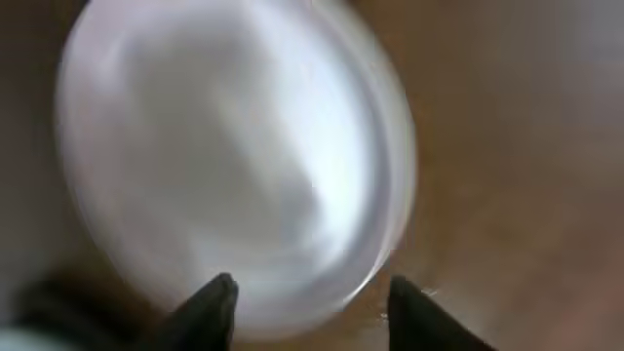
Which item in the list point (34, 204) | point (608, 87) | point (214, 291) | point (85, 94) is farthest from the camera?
point (34, 204)

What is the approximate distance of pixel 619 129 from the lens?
0.12 metres

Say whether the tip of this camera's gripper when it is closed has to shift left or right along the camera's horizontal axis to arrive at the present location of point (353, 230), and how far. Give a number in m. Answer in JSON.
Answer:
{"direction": "right", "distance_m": 0.024}

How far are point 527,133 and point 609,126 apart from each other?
2.6 cm

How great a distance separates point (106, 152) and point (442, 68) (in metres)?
0.21

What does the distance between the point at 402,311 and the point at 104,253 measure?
26.3 centimetres

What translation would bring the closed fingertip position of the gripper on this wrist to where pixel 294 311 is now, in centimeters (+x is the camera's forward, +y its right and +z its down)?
(11.7, -0.9, 5.7)

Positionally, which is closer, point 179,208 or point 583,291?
point 583,291

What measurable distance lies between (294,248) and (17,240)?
0.943 ft

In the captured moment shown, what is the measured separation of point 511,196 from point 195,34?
6.61 inches

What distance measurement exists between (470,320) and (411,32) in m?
0.15

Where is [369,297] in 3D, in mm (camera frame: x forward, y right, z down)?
(188, 36, 74)

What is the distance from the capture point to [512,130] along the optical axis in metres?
0.13

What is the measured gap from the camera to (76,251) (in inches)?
10.64

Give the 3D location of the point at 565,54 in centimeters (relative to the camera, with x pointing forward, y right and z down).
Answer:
(11.5, 9.4, -4.4)

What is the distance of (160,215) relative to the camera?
8.54 inches

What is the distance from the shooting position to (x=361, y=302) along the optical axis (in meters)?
0.19

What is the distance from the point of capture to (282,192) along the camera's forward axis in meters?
0.18

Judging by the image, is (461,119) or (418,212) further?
(418,212)

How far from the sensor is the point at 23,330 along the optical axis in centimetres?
30.9

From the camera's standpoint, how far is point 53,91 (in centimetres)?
20.5

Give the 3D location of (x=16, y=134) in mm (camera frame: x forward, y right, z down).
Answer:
(235, -219, -30)

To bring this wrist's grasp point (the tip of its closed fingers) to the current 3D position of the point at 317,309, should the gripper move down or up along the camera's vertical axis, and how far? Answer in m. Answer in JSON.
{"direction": "down", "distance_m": 0.053}

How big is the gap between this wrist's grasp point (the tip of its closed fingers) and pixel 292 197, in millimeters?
85

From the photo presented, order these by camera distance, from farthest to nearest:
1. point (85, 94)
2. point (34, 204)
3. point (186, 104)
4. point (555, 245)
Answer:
point (34, 204) → point (85, 94) → point (186, 104) → point (555, 245)

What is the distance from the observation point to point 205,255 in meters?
0.22

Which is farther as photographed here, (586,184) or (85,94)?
(85,94)
